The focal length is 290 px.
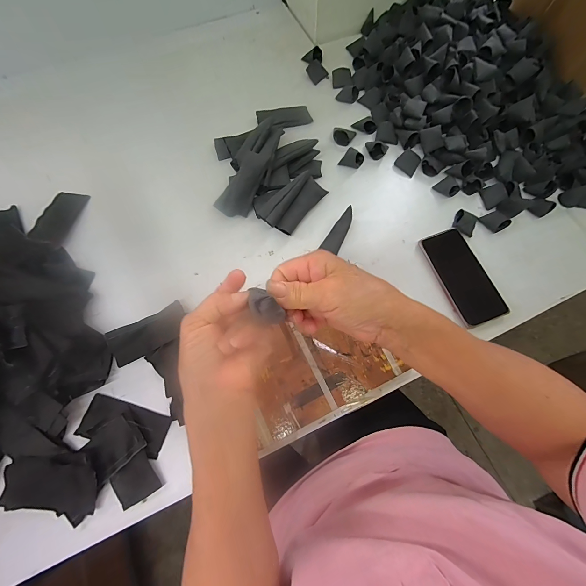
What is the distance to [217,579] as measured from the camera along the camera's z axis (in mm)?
216

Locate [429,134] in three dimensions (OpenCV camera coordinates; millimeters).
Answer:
(250, -289, 529)

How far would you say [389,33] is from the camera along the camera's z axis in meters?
0.616

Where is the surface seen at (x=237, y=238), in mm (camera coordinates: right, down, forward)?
(-96, -93, 496)

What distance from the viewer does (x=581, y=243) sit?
50.8cm

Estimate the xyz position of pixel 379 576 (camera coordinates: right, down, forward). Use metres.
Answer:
(0.065, 0.214, 0.218)

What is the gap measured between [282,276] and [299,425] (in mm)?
246

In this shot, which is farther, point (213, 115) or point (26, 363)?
point (213, 115)

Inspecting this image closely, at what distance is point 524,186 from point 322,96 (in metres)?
0.424

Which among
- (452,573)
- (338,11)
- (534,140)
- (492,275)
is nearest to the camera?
(452,573)

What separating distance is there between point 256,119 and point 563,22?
65.0cm

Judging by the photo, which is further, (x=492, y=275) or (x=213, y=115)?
(x=213, y=115)

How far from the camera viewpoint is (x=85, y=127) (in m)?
0.599

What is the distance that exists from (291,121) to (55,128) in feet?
1.662

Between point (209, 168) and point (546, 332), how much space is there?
57.32 inches

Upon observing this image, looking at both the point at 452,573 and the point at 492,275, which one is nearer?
the point at 452,573

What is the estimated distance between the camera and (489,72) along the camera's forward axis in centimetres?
52.0

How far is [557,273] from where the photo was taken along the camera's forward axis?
494mm

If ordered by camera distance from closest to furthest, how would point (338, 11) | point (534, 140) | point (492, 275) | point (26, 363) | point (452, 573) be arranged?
point (452, 573) → point (26, 363) → point (492, 275) → point (534, 140) → point (338, 11)

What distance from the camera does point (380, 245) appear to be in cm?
49.9

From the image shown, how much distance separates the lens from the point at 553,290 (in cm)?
48.0

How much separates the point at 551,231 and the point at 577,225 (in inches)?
1.90

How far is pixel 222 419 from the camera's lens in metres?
0.213
